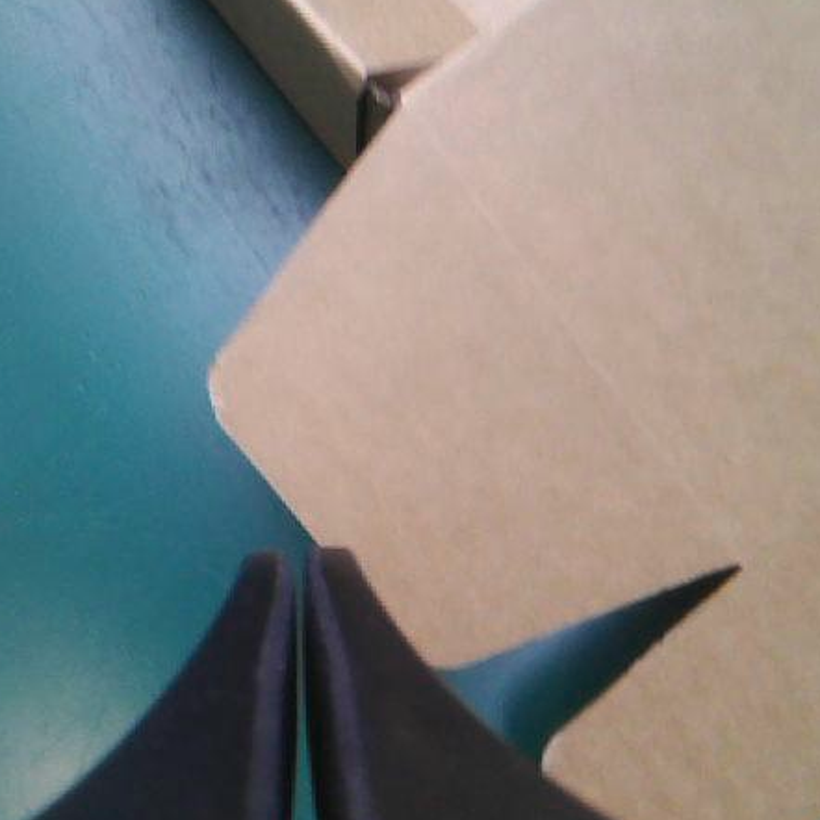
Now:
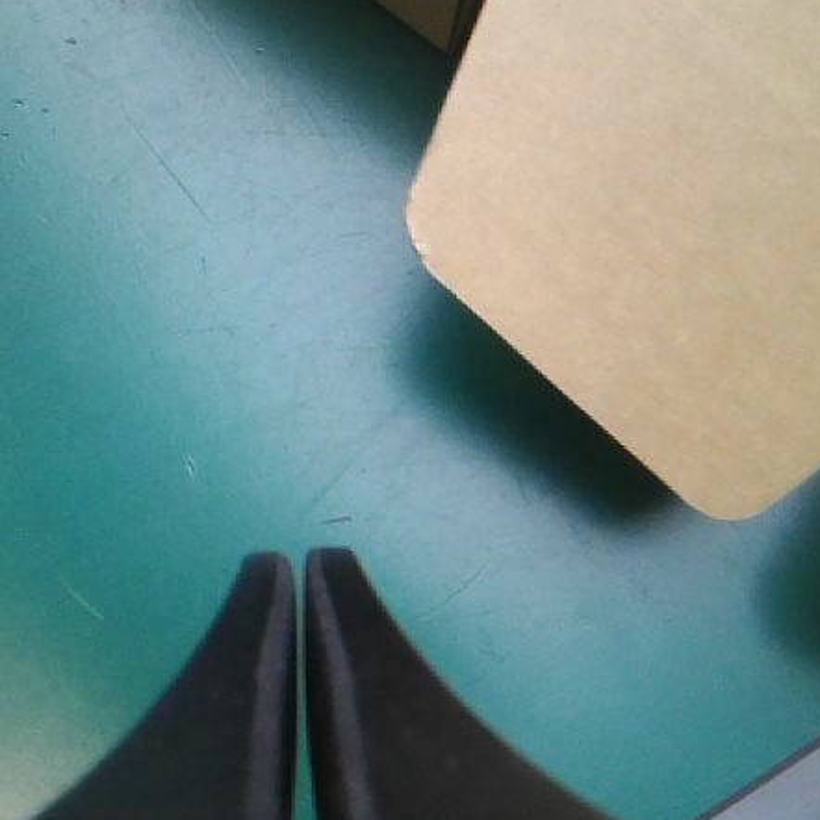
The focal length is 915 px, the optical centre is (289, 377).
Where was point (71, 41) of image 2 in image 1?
[137, 293]
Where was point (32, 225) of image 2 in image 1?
[113, 477]
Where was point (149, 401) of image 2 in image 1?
hidden
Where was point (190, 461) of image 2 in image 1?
hidden
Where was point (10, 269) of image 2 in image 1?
[95, 521]
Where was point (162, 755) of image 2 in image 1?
on the gripper
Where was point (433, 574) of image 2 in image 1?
hidden
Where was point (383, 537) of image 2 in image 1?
hidden
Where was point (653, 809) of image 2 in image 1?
out of view
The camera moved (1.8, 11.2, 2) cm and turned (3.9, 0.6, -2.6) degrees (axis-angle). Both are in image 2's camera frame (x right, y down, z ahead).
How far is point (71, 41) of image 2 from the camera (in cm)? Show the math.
Same point in image 1: (137, 293)
Lens distortion: small
Corrected for the turn = (137, 293) rotated by (-3.9, -0.6, 2.6) degrees = (130, 348)
Disparity in y = 348 - 41 = 307 px
Pixels from centre = 348 - 377 = -29 px
Depth = (focal length * move down - pixels from centre * move ahead) / disparity = (915 * 11.2 - (-29) * 2) / 307 = (10248 - (-58)) / 307 = 10306 / 307 = 33.6 cm
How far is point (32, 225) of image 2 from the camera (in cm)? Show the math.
Same point in image 1: (113, 477)
Lens distortion: small
Corrected for the turn = (113, 477) rotated by (-3.9, -0.6, 2.6) degrees = (95, 532)
Disparity in y = 532 - 225 = 307 px
Pixels from centre = 532 - 377 = 155 px
Depth = (focal length * move down - pixels from centre * move ahead) / disparity = (915 * 11.2 - 155 * 2) / 307 = (10248 - 310) / 307 = 9938 / 307 = 32.4 cm
